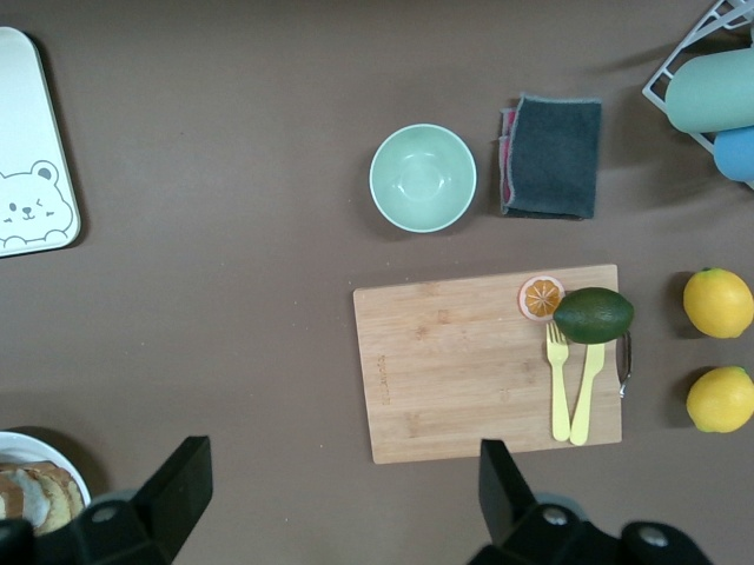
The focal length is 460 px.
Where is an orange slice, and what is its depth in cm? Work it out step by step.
Location: (540, 294)
Opposite edges: (528, 318), (550, 276)
Apparent size = √((550 − 528)² + (318 − 276)²) = 47 px
Actual size ≈ 5.8 cm
Depth = focal length × actual size ÷ apparent size = 460 × 5.8 ÷ 47 = 56.8 cm
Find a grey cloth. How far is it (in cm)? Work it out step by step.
Location: (548, 161)
Opposite edges: (501, 154), (597, 160)
Apparent size = √((597 − 501)² + (160 − 154)²) = 96 px
Actual size ≈ 11.6 cm
Depth = focal length × actual size ÷ apparent size = 460 × 11.6 ÷ 96 = 55.6 cm
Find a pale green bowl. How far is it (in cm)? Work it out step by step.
Location: (422, 173)
Opposite edges: (423, 124), (423, 232)
Apparent size = 232 − 124 = 108 px
Actual size ≈ 12.1 cm
Depth = focal length × actual size ÷ apparent size = 460 × 12.1 ÷ 108 = 51.5 cm
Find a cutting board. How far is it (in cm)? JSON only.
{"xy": [456, 367], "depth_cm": 58.7}
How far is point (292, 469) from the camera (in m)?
0.632
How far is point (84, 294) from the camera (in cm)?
60.5
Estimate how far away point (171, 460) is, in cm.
13.1
